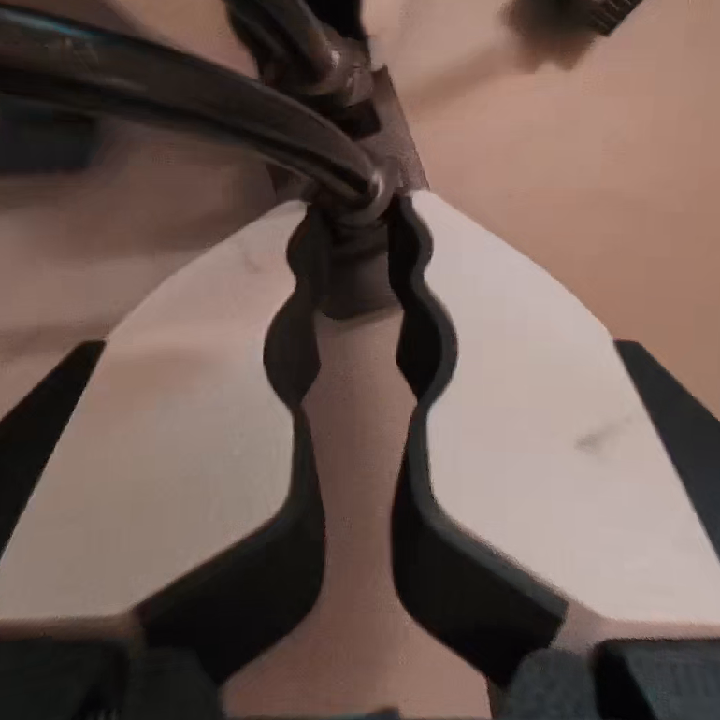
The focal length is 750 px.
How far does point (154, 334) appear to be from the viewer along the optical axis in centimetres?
9.6

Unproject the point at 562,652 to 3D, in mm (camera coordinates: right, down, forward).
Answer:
(17, 24, 67)

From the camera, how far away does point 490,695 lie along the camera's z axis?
240 millimetres

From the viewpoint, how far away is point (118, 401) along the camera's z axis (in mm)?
87

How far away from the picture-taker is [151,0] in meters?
0.144

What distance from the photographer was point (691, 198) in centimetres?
22.0

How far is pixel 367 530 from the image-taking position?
23.4cm

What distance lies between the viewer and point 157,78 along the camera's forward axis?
6.9cm

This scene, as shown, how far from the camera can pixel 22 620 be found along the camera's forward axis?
6.7cm

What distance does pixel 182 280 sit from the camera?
105mm
